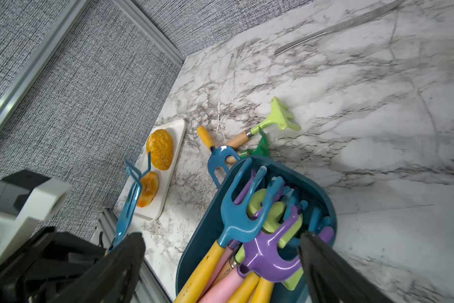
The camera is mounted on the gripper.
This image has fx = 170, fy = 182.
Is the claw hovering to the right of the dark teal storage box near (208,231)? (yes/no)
yes

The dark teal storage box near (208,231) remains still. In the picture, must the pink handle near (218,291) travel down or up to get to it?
up

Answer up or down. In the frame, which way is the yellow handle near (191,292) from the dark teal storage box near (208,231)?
down

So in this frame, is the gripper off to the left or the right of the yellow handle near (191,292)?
right

